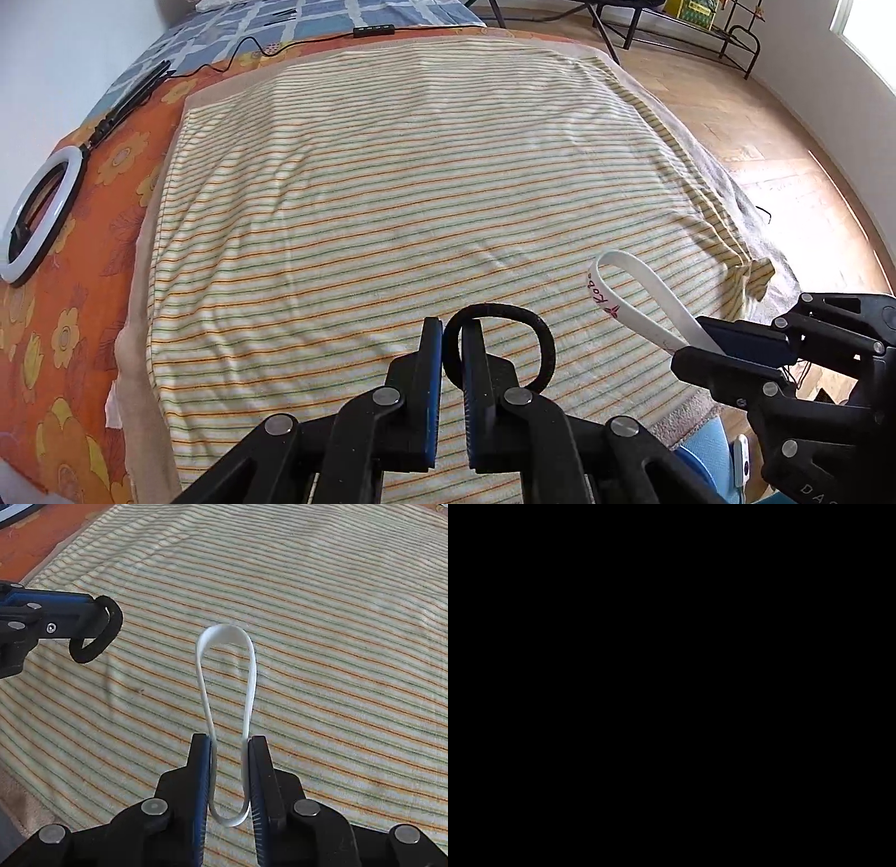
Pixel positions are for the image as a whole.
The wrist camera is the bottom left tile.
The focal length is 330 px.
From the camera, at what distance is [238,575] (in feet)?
0.953

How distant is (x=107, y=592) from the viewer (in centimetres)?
29.0

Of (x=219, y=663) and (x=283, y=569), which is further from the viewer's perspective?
(x=283, y=569)

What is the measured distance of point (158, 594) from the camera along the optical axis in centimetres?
28.5

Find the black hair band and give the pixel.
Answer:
(99, 637)

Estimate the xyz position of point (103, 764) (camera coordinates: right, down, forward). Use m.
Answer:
(-0.078, 0.052, 0.201)

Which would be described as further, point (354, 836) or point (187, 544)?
point (187, 544)

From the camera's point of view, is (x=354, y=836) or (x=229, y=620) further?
(x=229, y=620)

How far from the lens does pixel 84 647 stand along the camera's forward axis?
0.521 ft

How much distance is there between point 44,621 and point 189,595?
0.541ft

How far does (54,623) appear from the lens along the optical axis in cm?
13.9

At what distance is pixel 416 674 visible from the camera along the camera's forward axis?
221 millimetres

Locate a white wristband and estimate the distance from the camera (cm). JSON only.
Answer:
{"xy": [226, 670], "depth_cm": 23.2}

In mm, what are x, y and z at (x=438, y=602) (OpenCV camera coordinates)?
(203, -74, 258)

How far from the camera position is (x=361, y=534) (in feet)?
1.059

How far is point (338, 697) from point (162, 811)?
0.558 ft

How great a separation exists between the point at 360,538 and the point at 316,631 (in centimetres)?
15.8

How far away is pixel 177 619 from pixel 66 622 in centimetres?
13.0

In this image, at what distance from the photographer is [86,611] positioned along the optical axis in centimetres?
15.0
